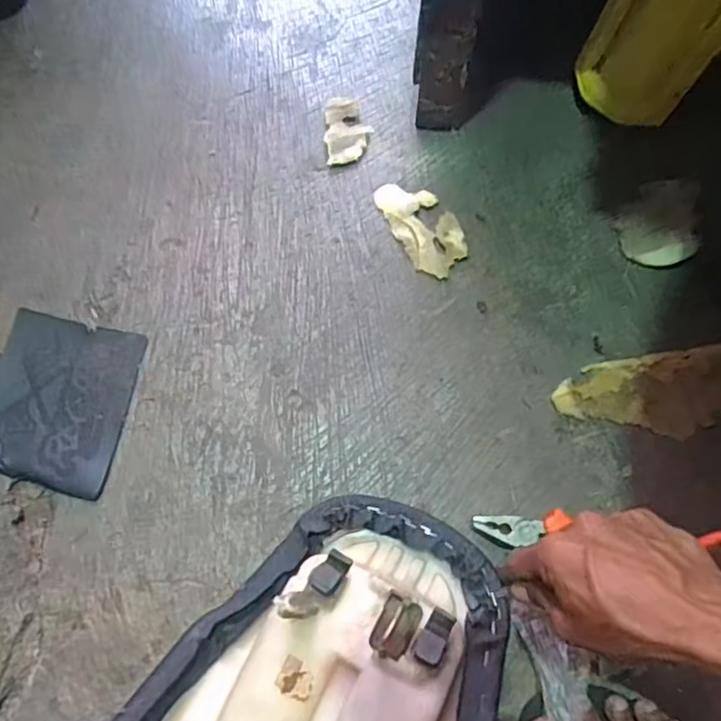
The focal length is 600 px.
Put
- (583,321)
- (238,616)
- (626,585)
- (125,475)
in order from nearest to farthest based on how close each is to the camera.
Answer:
(626,585)
(238,616)
(125,475)
(583,321)

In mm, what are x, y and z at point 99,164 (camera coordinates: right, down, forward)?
(-265, -199, 612)

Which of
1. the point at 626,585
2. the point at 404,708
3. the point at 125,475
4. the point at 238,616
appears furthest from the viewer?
the point at 125,475

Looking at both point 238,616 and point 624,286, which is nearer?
point 238,616

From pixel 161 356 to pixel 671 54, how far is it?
0.54 metres

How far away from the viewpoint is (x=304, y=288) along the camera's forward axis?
58.5cm

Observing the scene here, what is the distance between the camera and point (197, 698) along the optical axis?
1.394 feet

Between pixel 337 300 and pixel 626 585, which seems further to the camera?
pixel 337 300

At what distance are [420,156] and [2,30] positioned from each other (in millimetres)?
476

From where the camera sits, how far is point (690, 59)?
1.803ft

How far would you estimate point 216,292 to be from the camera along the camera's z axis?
0.58m

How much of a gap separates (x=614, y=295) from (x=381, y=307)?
0.747ft

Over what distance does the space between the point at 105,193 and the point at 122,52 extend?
17.4cm

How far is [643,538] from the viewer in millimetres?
366

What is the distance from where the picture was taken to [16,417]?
536 mm

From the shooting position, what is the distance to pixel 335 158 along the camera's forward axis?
2.045 feet

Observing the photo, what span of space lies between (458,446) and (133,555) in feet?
0.97

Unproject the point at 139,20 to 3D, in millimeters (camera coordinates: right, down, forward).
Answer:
(-245, -376, 668)

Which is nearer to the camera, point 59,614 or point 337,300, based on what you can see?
point 59,614

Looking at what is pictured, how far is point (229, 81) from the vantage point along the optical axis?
65.4cm

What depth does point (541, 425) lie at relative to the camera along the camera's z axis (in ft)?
1.80

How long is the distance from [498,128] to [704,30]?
197 mm

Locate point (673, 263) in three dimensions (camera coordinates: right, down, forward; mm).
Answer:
(304, -94, 586)
